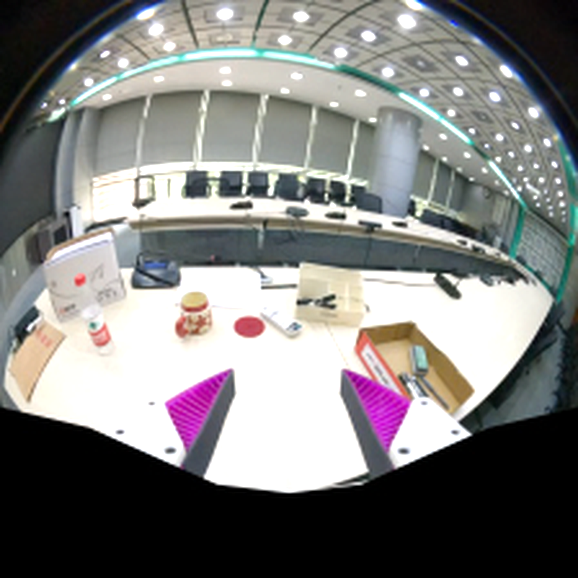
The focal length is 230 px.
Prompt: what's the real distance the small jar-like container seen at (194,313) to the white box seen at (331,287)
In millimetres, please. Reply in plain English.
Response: About 436 mm, straight-line.

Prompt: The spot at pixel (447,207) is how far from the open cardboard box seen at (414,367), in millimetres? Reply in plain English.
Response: I'd say 9687 mm.

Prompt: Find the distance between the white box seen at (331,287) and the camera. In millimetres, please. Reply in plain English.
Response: It's roughly 740 mm from the lens.

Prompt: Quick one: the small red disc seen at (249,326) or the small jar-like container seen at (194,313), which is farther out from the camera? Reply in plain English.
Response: the small red disc

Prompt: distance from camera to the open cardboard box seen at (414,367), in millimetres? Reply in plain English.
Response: The open cardboard box seen at (414,367) sits about 544 mm away.

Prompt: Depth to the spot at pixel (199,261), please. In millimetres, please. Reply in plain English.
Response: That's 2119 mm.

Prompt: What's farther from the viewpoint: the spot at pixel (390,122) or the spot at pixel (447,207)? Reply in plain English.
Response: I'd go with the spot at pixel (447,207).

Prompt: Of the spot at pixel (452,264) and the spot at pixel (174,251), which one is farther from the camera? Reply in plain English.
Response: The spot at pixel (452,264) lies farther out.

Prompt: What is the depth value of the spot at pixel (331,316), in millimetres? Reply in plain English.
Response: That's 685 mm.

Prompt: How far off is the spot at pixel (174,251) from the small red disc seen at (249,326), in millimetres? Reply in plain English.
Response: ~1816 mm

